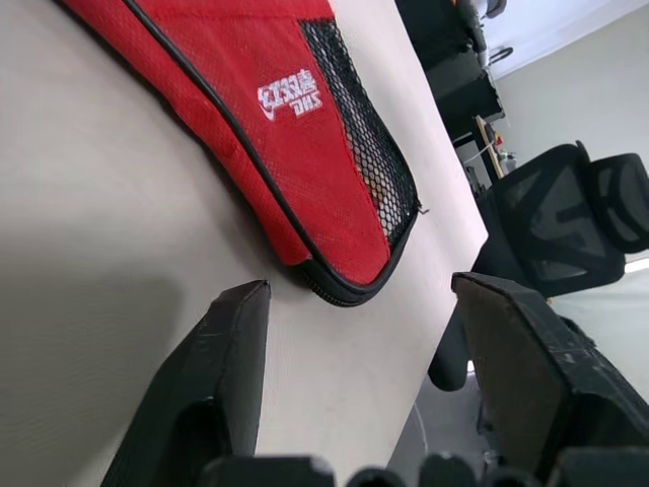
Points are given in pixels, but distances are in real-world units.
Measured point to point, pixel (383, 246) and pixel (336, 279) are 4.7 centimeters apart.
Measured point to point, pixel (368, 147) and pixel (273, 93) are 8.0 centimeters apart.
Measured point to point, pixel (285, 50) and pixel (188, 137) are 6.4 centimeters apart.
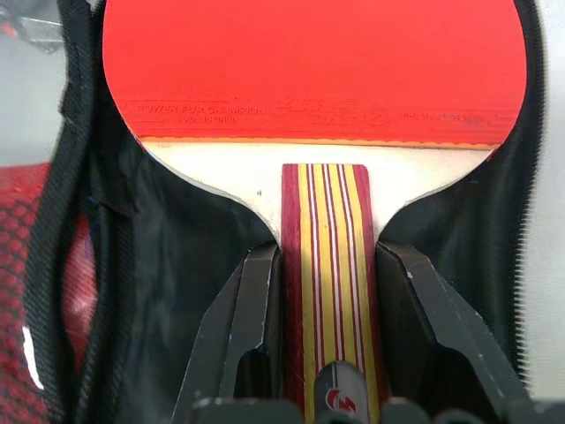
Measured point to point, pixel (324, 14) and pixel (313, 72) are 2.1 centimeters apart.
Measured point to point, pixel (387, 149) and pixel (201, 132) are 5.6 centimeters apart.
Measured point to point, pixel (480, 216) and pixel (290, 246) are 7.6 centimeters apart.
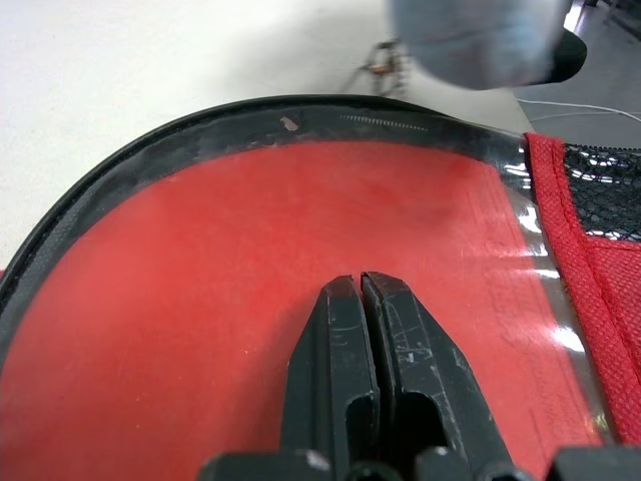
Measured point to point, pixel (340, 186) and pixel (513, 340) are 7.0 centimeters apart.
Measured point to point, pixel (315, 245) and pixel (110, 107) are 13.6 centimeters apart.
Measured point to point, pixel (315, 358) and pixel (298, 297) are 4.2 centimeters apart.
